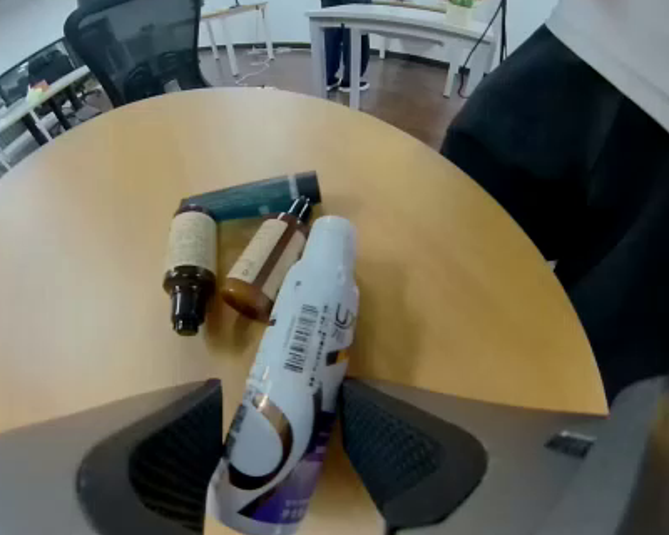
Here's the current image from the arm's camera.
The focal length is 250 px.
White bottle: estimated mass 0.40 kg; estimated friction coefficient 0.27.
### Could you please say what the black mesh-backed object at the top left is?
An office chair

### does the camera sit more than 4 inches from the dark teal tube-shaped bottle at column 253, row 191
Yes.

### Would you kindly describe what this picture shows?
A gripper holds a white and purple bottle over a round wooden table with two brown bottles and a dark teal tube on it, while people, desks and a chair are visible around it.

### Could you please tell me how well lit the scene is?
Brightly and evenly lit

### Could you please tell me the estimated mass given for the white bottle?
0.40 kg

